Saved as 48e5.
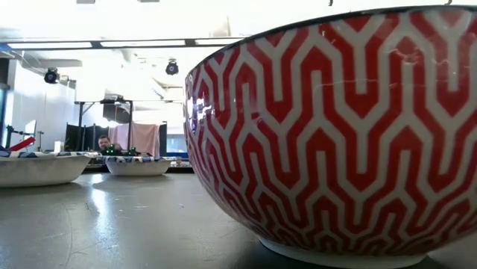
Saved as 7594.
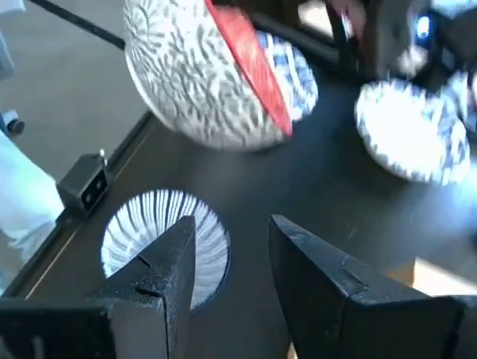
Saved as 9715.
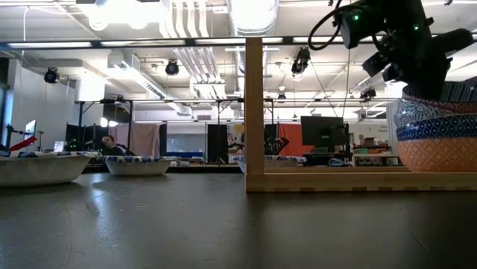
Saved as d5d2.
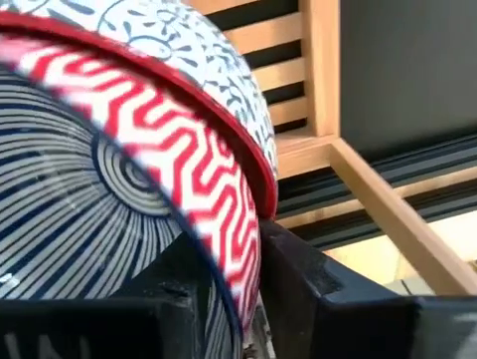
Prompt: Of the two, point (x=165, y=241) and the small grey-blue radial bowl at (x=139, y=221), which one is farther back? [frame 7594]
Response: The small grey-blue radial bowl at (x=139, y=221)

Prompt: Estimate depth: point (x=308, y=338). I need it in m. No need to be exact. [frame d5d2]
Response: 0.07 metres

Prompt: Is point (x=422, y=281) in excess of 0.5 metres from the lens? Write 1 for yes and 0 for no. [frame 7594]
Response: 0

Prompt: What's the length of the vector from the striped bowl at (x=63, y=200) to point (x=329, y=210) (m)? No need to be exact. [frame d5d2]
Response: 0.20 metres

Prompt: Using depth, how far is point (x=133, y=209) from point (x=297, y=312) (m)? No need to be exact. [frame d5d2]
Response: 0.09 metres

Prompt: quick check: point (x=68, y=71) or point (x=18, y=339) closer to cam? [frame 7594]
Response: Point (x=18, y=339)

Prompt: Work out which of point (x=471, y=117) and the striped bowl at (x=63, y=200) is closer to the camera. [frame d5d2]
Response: The striped bowl at (x=63, y=200)

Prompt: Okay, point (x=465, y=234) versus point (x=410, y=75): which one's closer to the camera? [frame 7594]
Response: Point (x=465, y=234)

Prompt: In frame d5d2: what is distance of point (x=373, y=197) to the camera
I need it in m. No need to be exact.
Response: 0.18 metres

